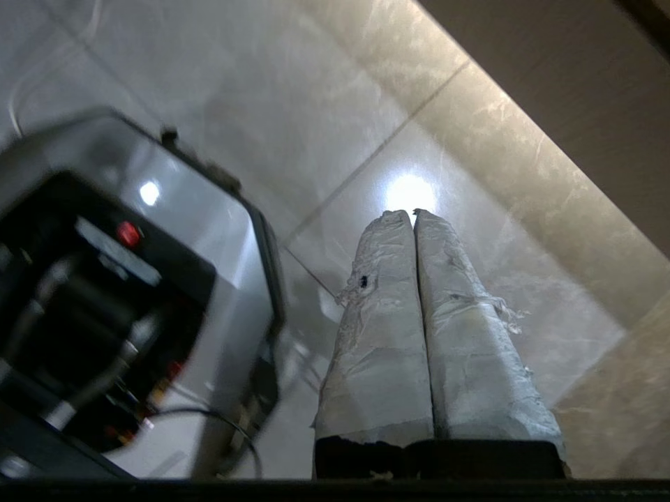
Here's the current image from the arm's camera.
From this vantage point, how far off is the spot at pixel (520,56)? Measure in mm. 512 mm from the camera.
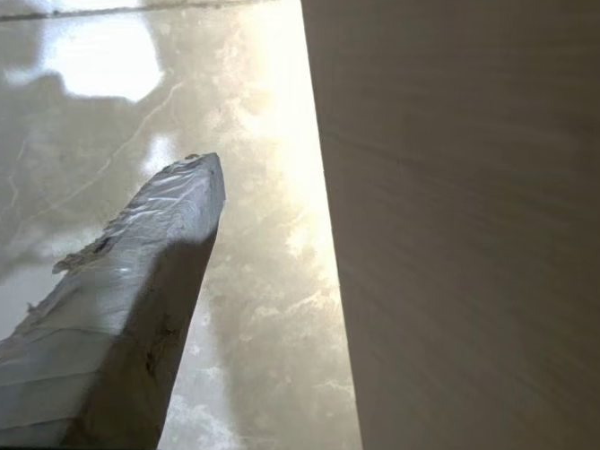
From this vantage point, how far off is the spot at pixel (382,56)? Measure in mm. 274 mm from the camera.
